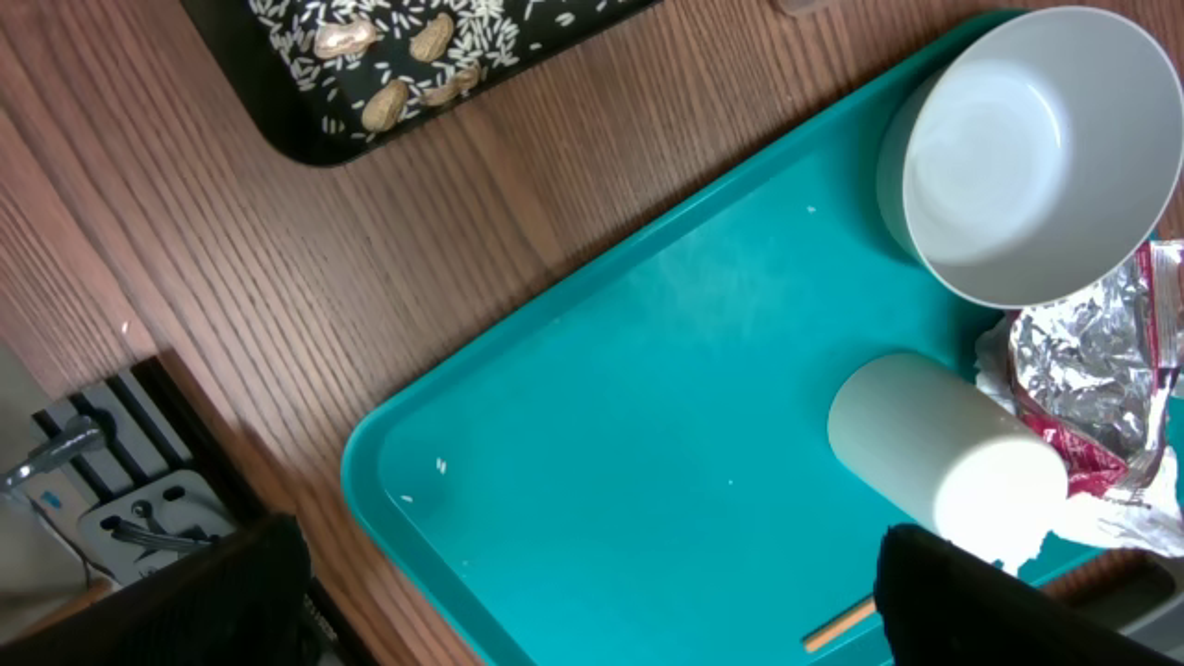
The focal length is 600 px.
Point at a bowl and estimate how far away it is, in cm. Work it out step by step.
Pixel: (1033, 148)
Edges: (950, 65), (1133, 248)
Size in pixels = √((1133 − 950)² + (248 − 65)²) = 259 px
Actual size ≈ 11.2 cm
Depth = focal length × actual size / size in pixels = 600 × 11.2 / 259 = 25.9 cm
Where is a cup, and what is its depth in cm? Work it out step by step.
Pixel: (927, 441)
Edges: (906, 514), (990, 400)
Size in pixels = √((990 − 906)² + (514 − 400)²) = 142 px
Actual size ≈ 6.1 cm
Depth = focal length × actual size / size in pixels = 600 × 6.1 / 142 = 25.8 cm
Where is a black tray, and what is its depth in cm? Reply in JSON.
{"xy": [306, 113], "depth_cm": 26.4}
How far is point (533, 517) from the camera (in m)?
0.330
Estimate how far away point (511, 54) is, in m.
0.265
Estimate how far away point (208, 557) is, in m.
0.074
